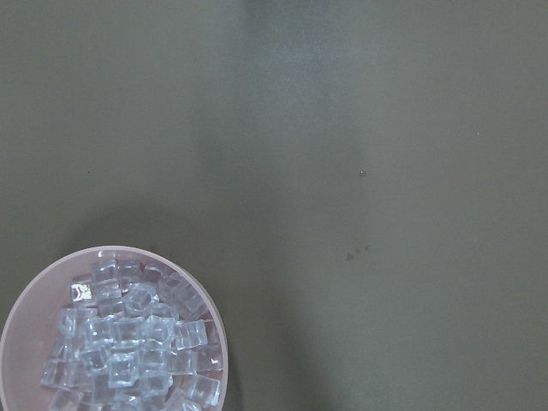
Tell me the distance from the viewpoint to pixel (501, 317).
0.393 meters.
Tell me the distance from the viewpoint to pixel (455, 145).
0.413 meters.
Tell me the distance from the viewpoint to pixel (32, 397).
0.352 meters.
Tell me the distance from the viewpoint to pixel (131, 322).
0.362 meters.
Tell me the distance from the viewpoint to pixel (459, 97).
0.417 meters.
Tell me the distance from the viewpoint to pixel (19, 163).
0.454 meters.
